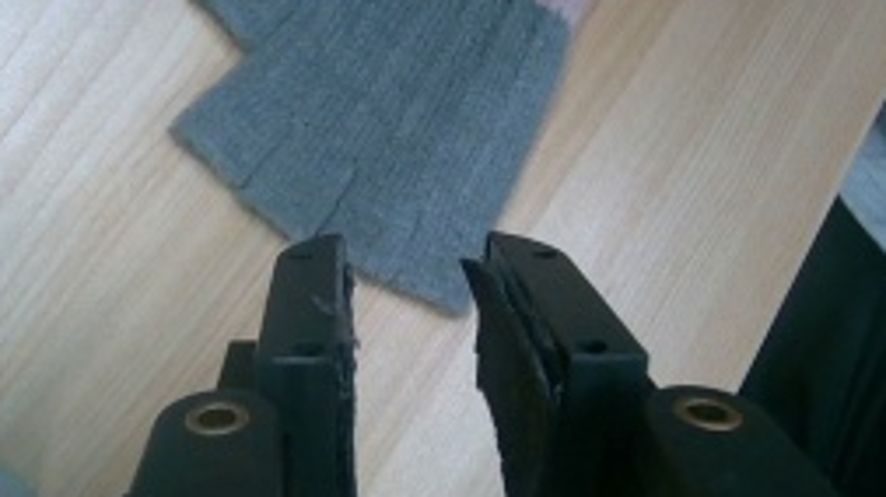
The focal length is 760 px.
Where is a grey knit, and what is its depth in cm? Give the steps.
Position in the image: (365, 127)
Endpoints: (230, 26), (527, 150)
Apparent span = √((527 − 230)² + (150 − 26)²) = 322 px
Real span ≈ 9.4 cm
Distance = focal length × real span ÷ apparent span = 760 × 9.4 ÷ 322 = 22.2 cm
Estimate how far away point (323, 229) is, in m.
0.210
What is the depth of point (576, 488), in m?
0.083
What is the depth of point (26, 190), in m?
0.198
